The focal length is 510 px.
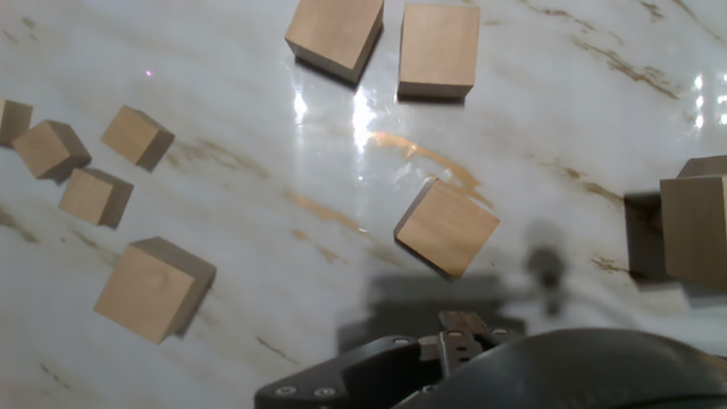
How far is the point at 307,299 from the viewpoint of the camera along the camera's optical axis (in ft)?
1.257

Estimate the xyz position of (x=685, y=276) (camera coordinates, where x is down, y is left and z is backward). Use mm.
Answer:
(42, -187, -307)

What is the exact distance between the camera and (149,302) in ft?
1.098

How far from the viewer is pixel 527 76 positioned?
0.379 meters

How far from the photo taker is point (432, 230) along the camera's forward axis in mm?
335

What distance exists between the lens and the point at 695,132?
1.250ft

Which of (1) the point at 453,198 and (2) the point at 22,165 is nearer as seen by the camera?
(1) the point at 453,198

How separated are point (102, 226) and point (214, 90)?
0.130 m

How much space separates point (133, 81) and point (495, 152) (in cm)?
27.1

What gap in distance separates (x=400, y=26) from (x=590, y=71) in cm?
14.3

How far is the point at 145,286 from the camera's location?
1.097ft

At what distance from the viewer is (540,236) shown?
382mm

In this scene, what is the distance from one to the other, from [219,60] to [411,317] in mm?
237

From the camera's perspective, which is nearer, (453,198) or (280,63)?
(453,198)

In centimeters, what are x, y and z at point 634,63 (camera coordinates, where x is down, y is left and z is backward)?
(-10.5, -19.4, -37.9)

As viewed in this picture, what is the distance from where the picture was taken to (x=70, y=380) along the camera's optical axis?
38.3 cm

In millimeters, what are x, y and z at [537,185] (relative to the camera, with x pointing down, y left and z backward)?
(-15, -124, -381)

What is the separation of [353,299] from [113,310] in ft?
0.531

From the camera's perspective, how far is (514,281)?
0.383 meters

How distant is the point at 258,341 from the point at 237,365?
0.023m

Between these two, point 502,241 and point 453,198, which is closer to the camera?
point 453,198
